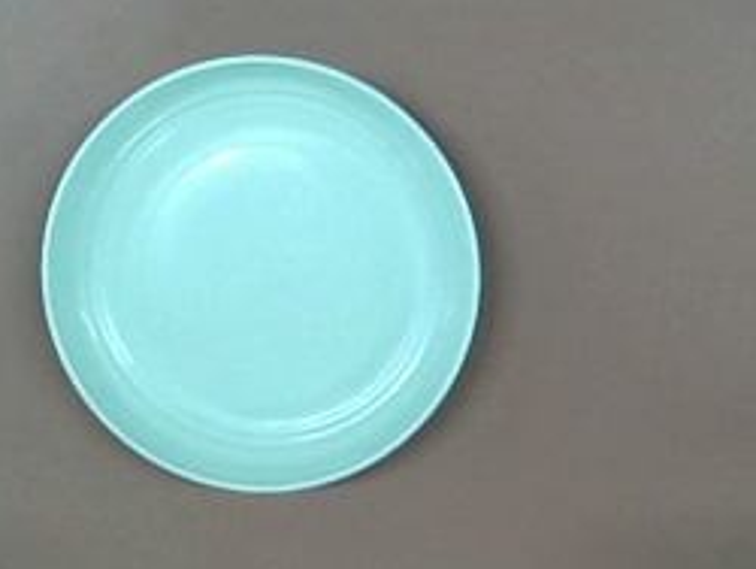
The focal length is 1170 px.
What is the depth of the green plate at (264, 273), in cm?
52.9
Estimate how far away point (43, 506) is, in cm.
56.9
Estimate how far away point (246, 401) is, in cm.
55.4
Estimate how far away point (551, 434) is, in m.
0.558
